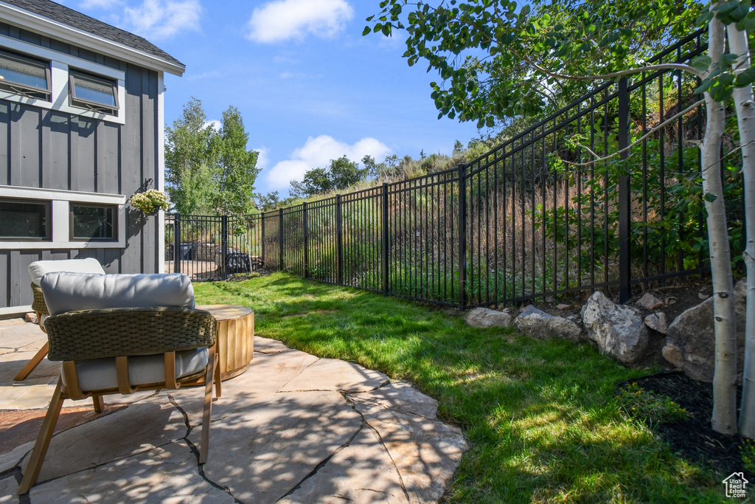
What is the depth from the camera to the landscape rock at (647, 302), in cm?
292.0
